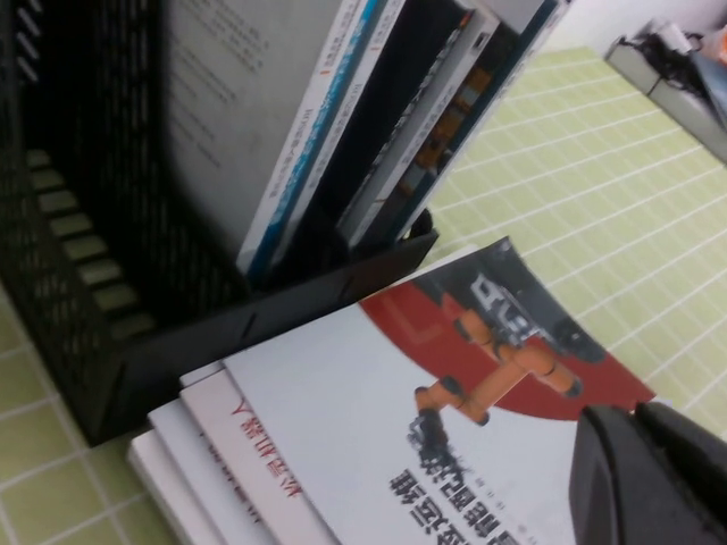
Question: How far is the spot at pixel (47, 384) from me, looking through this camera (centimeters)?
Answer: 43.0

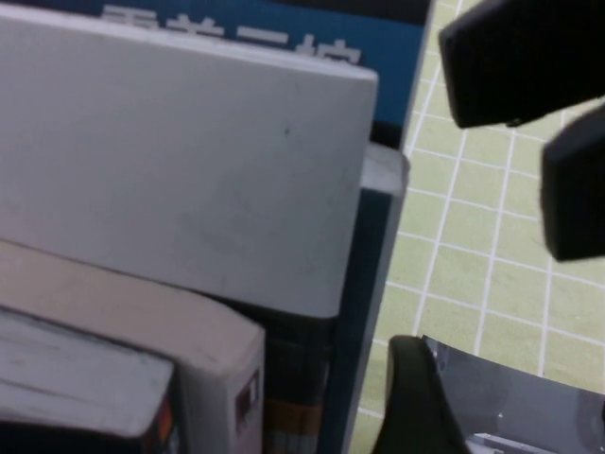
Question: How far is the spot at pixel (278, 76) from me, looking through this camera (centimeters)?
Answer: 7.8

